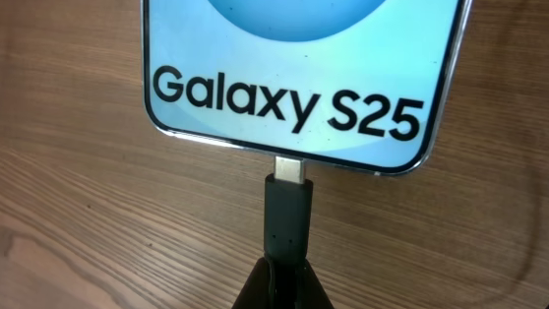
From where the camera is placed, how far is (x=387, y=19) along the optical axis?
0.199 feet

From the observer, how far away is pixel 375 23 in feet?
0.201

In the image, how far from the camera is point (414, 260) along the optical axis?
0.842 ft

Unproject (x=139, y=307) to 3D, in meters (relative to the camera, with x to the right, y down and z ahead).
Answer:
(-0.153, 0.173, 0.364)

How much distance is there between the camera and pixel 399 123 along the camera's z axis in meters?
0.064

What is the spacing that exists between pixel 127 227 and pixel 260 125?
14.02 inches

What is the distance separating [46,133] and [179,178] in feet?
0.746

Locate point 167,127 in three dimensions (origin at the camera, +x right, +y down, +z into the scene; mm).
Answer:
(-26, -7, 80)

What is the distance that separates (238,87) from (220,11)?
16 millimetres

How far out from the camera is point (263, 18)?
0.220ft

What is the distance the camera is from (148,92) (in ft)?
0.260

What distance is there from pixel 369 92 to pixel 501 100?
9.23 inches

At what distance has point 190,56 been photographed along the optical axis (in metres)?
0.074

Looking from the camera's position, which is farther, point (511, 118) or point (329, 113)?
point (511, 118)

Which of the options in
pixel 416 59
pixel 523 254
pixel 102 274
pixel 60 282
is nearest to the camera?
pixel 416 59

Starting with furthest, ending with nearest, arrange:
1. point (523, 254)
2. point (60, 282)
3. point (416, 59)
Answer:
point (60, 282), point (523, 254), point (416, 59)

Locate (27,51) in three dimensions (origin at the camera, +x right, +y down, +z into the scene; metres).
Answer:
(-0.349, -0.145, 0.458)

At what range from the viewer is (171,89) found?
77 millimetres

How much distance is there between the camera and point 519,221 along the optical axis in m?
0.230

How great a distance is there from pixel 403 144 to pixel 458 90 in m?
0.226

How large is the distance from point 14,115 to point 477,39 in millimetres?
575

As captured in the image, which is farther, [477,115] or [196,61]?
[477,115]

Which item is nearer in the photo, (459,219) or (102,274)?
(459,219)
